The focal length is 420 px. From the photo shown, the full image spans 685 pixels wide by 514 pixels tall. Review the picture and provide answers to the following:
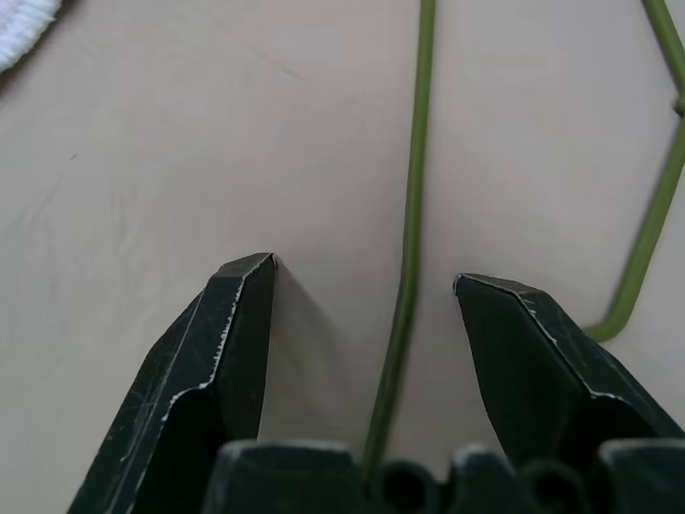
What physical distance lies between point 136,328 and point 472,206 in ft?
0.29

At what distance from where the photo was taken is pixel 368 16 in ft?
0.40

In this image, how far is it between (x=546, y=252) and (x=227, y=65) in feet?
0.33

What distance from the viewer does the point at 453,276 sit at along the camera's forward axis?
102 millimetres

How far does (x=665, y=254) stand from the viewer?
4.10 inches

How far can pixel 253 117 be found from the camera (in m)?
0.12

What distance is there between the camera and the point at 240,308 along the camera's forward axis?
6.9 centimetres

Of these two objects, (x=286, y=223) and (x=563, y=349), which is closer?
(x=563, y=349)

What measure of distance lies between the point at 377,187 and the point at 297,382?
2.03 inches

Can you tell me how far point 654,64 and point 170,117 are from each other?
0.459ft

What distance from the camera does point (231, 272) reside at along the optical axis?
0.08m

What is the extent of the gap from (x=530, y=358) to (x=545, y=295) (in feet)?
0.04

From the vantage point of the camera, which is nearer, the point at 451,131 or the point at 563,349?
the point at 563,349

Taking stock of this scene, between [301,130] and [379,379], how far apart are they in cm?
6.7

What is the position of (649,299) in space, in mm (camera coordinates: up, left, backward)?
(-10, -76, -102)

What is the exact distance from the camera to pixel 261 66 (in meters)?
0.12

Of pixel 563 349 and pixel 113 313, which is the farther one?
pixel 113 313

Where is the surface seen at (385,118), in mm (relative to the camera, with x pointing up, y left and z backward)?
(37, -13, -114)

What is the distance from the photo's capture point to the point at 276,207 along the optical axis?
10.7 centimetres

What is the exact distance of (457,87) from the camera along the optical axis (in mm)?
116

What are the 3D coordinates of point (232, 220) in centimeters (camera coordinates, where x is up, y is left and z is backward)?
(0.9, 2.7, -10.7)
